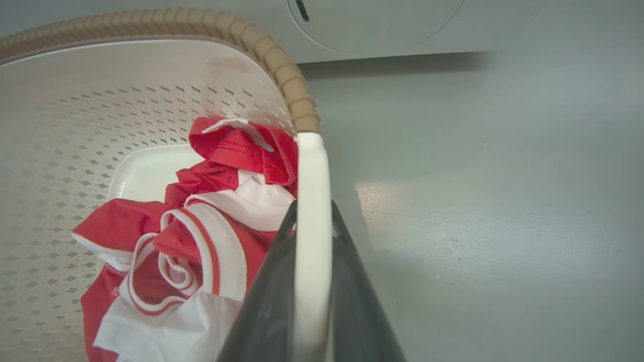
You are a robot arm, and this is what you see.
Is point (524, 93) out past 0.1 metres from the camera?
(A) Yes (B) No

A

Let me know whether point (517, 51) is farther from the camera than 0.11 metres.
(A) Yes (B) No

A

What is the distance between point (100, 151) and point (422, 149), measured point to point?
(A) 0.172 metres (B) 0.536 metres (C) 0.944 metres (D) 0.304 metres

D

Please compute the straight-line distance between point (517, 51) and point (511, 66).

0.017 metres

Which sits closer to the camera, point (100, 151) or point (584, 202), in this frame?
(A) point (100, 151) (B) point (584, 202)

B

Determine the distance from point (524, 93) to point (584, 202).
(A) 0.107 metres (B) 0.057 metres (C) 0.016 metres (D) 0.030 metres

A

